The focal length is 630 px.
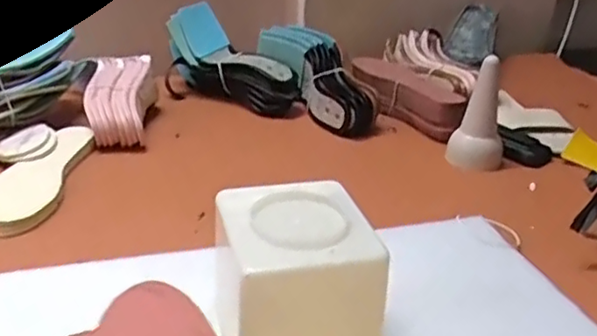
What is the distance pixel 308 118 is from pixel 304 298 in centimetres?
54.5

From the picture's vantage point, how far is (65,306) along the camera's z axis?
0.482 m

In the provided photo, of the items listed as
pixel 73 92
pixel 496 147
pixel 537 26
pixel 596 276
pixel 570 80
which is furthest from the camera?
pixel 537 26

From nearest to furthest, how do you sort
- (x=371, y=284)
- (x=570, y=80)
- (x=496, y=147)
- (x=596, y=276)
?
1. (x=371, y=284)
2. (x=596, y=276)
3. (x=496, y=147)
4. (x=570, y=80)

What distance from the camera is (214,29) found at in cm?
97.0

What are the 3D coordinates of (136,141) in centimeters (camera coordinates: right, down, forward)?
(-20.0, -3.3, 78.1)

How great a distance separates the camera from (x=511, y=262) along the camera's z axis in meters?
0.582

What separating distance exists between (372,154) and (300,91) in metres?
0.141

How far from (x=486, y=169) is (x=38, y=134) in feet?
1.798

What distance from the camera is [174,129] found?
2.775 ft

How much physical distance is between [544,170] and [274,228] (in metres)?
0.463

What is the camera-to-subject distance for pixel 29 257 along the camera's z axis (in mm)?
614

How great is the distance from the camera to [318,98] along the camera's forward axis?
0.871m

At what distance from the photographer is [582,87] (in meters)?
1.000

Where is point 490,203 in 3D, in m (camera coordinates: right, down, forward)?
(0.236, 0.044, 0.780)

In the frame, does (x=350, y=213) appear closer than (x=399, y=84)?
Yes

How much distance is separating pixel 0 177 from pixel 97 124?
12.9cm

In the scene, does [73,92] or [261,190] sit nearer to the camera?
[261,190]

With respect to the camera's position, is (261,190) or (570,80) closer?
(261,190)

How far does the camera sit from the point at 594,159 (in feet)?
2.552

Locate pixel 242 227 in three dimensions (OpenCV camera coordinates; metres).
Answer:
(-0.038, 0.039, 0.423)

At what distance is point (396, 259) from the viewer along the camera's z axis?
0.610m

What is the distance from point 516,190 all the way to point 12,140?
60.1cm
